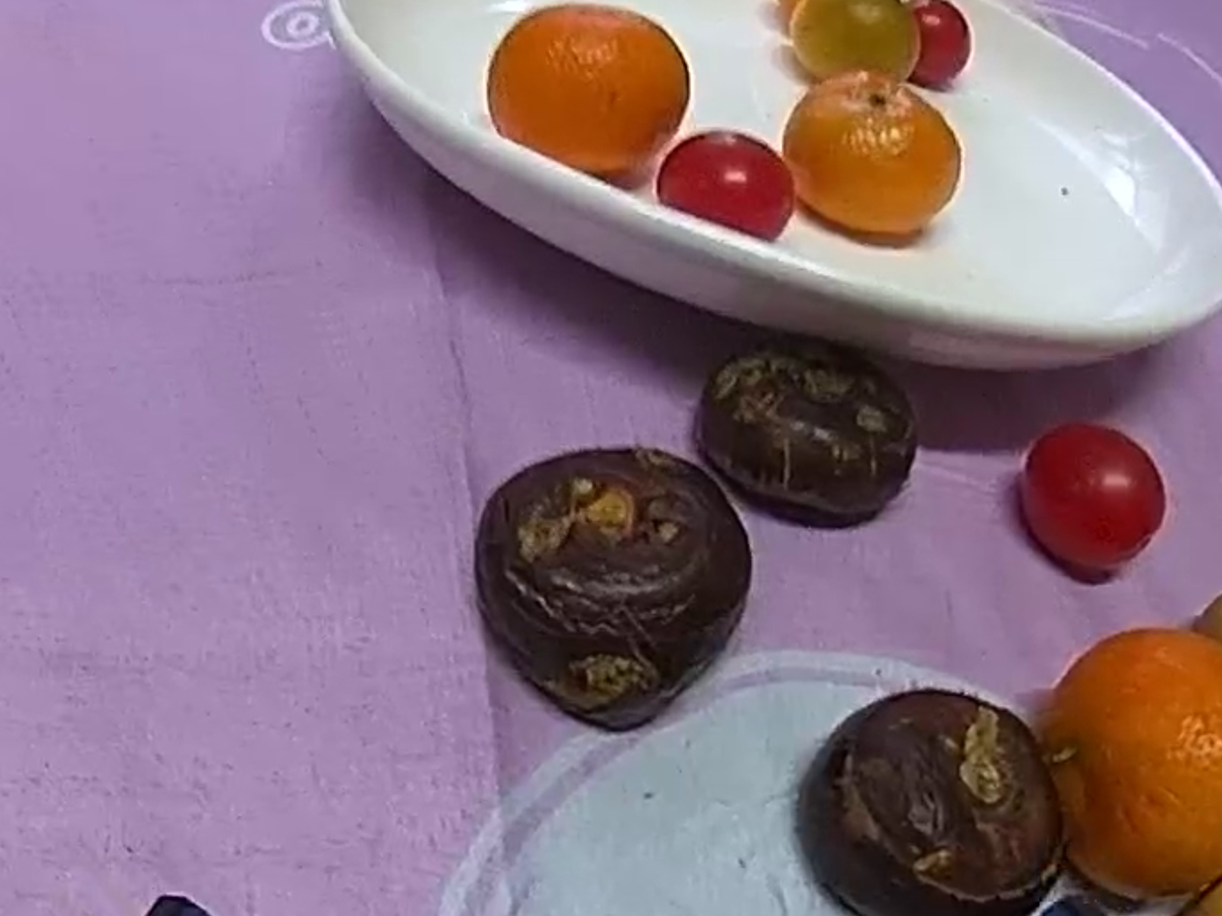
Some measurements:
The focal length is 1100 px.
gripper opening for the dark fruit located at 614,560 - 4 cm
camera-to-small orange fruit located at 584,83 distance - 21 cm
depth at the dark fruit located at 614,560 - 17 cm
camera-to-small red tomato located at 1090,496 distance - 20 cm
